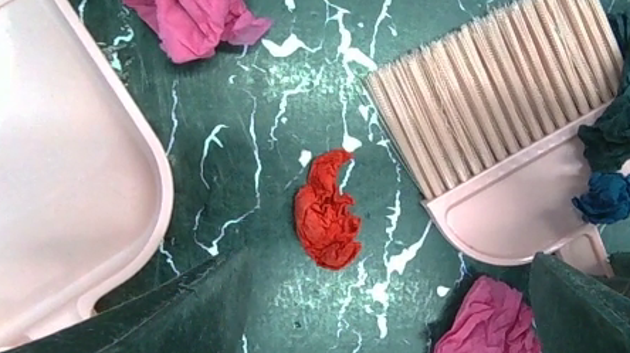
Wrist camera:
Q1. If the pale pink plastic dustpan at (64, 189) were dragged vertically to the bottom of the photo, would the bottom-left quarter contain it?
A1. Yes

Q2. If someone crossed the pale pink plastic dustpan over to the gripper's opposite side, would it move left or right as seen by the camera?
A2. Right

